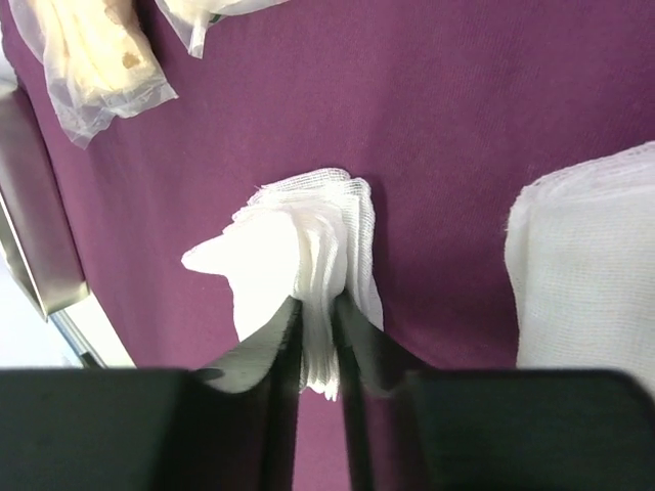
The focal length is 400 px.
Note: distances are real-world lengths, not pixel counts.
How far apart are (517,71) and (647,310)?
0.185ft

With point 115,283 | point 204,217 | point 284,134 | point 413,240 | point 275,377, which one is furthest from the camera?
point 115,283

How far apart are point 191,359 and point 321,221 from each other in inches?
7.81

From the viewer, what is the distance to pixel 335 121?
0.12 meters

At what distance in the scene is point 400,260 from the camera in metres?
0.13

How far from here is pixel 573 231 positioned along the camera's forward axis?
0.254 feet

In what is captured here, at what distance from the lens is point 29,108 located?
33.2 centimetres

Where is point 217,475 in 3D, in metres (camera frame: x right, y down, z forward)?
(-0.012, 0.026, 0.044)

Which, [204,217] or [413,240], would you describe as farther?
[204,217]

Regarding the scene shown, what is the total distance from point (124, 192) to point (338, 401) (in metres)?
0.19

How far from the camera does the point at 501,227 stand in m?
0.10

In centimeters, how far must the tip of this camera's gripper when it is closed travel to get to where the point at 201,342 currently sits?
14.2

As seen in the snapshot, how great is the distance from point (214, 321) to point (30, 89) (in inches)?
10.05

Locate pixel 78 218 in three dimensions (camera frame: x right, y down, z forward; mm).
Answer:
(-220, -23, 354)

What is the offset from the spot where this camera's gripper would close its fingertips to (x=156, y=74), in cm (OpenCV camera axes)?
(-7.1, -9.3, 2.0)

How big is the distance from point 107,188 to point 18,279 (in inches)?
12.05

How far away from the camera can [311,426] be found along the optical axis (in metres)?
0.20

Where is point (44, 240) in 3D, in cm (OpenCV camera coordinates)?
(-26.4, -0.3, 37.2)

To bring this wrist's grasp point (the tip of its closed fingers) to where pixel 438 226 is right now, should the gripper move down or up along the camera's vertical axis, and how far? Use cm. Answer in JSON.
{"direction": "up", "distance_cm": 2.5}

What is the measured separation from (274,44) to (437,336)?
0.11 meters

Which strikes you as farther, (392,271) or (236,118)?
(236,118)

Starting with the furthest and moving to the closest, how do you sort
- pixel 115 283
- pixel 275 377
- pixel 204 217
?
pixel 115 283 → pixel 204 217 → pixel 275 377

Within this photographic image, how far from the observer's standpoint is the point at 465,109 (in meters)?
0.10

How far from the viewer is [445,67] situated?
0.314 ft

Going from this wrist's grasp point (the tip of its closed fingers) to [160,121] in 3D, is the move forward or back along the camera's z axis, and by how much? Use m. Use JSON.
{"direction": "forward", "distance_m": 0.048}

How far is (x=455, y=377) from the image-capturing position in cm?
3.3
